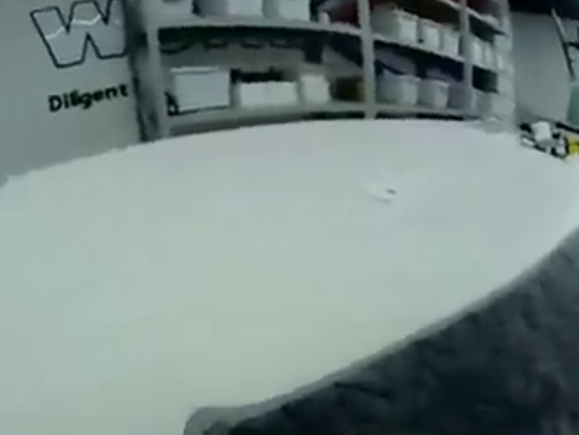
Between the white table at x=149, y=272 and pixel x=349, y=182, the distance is 0.289 metres.
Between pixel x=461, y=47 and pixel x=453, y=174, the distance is 3.489 metres.
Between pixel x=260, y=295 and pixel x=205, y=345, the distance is 0.055 metres.
